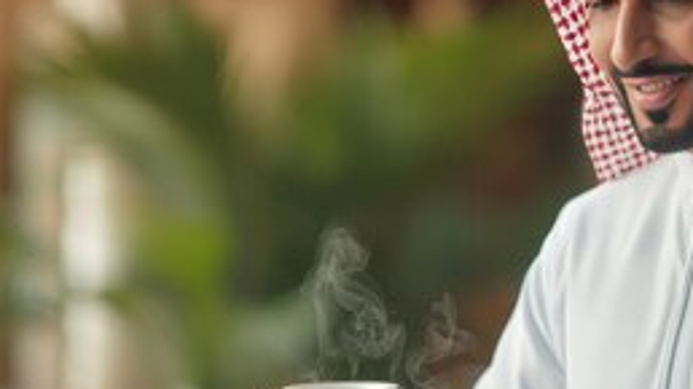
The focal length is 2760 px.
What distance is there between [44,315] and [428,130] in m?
1.47

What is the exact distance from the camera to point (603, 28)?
8.27ft

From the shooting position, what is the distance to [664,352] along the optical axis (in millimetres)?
2664

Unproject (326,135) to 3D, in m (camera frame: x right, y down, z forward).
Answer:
(-0.05, -0.16, 7.49)

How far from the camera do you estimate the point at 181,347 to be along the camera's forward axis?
743 cm

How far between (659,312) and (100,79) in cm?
483

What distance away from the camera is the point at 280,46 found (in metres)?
12.0

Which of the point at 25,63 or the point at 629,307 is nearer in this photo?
the point at 629,307

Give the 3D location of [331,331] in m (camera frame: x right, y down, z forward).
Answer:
(-0.04, 0.37, 7.41)

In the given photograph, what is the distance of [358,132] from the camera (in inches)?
295

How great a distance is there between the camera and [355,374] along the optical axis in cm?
731

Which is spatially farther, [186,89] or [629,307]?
[186,89]

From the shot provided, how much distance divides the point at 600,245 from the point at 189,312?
4.58 metres

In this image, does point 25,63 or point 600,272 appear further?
point 25,63

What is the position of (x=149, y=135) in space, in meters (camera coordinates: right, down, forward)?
(-0.55, -0.16, 7.70)

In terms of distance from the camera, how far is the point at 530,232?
7572 millimetres

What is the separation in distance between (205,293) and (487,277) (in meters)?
0.76

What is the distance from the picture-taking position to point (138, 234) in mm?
7507

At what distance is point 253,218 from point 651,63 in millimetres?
5059

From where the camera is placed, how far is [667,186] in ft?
9.27

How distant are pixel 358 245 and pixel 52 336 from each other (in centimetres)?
462
